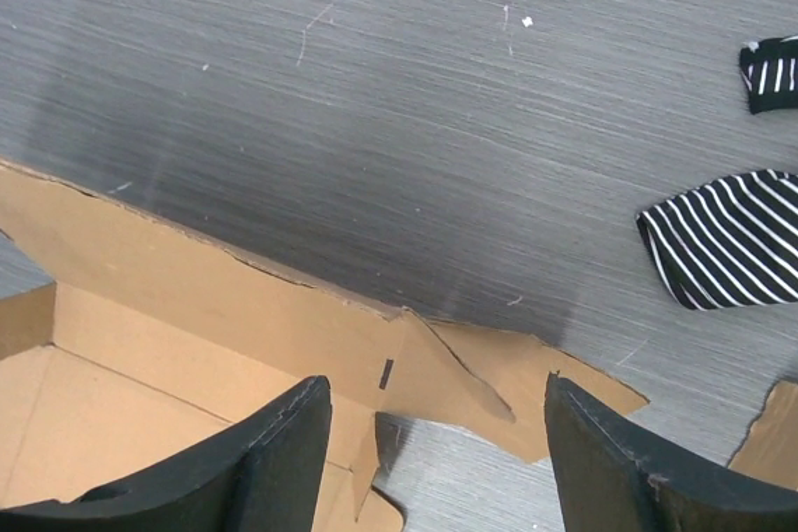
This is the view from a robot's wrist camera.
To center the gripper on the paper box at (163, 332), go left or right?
left
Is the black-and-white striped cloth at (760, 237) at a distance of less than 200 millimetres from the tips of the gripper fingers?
no
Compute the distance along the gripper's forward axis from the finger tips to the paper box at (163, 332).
19.0 centimetres
